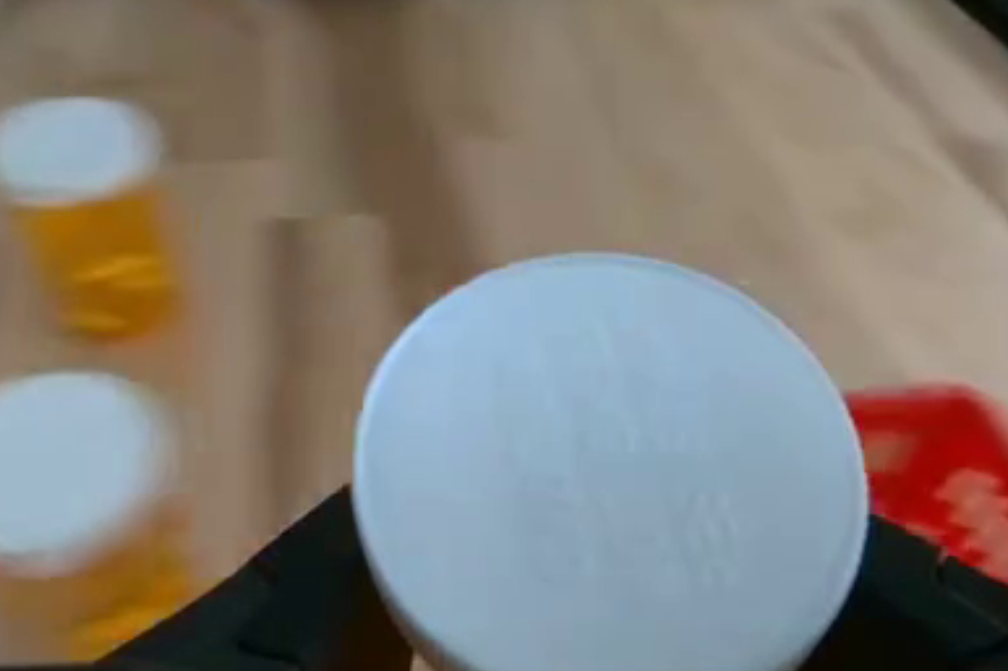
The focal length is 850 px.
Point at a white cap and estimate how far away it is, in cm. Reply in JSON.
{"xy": [612, 468], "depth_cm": 7.2}
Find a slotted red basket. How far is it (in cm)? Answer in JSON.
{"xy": [962, 489], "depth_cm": 21.8}
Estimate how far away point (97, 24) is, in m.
0.420
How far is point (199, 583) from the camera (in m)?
0.225
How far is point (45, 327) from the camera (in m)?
0.282
